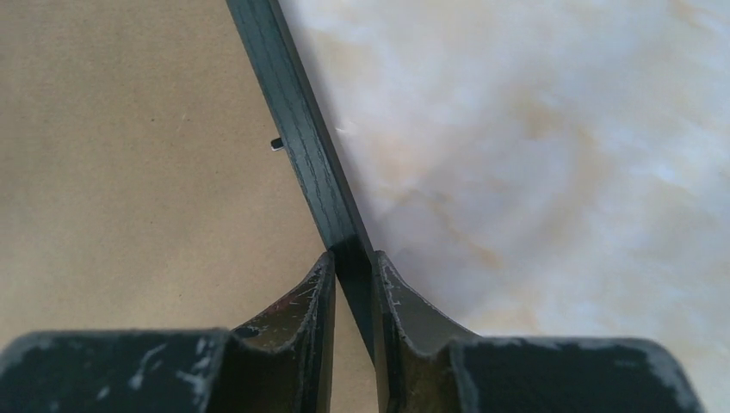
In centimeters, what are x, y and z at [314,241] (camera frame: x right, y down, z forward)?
(-2.1, 1.3, 15.5)

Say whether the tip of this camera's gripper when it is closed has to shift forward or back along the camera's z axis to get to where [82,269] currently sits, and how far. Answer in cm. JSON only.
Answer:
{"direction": "forward", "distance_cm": 2.5}

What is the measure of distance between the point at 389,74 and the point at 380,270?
0.232 ft

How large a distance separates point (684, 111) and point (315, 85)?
13.1 cm

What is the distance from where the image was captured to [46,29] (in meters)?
0.15

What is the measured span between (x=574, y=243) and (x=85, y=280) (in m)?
0.22

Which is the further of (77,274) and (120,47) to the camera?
(77,274)

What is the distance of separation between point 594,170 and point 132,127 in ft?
0.60

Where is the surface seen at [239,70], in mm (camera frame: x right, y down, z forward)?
(-49, -54, 144)

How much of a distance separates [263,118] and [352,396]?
0.422 feet

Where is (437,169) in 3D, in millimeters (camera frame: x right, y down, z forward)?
(27, -15, 141)

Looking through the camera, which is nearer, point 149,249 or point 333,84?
point 333,84

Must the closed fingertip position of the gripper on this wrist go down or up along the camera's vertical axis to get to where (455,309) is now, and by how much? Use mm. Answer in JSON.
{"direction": "down", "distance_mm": 21}

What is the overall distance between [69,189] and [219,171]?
0.07 metres

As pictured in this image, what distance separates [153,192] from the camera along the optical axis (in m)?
0.16

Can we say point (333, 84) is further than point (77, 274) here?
No

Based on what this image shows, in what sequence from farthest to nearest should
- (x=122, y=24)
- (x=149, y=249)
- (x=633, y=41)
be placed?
(x=149, y=249) > (x=122, y=24) > (x=633, y=41)

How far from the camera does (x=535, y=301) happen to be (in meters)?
0.15

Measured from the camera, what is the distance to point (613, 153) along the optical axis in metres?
0.13

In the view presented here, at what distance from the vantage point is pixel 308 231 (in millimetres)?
154

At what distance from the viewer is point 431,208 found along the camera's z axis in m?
0.14

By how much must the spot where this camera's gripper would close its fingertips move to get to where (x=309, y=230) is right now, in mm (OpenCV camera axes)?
(-19, -12, 5)

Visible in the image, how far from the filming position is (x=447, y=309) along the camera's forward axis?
0.15m

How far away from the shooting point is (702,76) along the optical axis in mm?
125

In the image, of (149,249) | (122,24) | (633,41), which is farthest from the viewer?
(149,249)

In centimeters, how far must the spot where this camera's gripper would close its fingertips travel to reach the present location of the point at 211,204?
6.6

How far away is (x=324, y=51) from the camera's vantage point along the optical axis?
0.14m
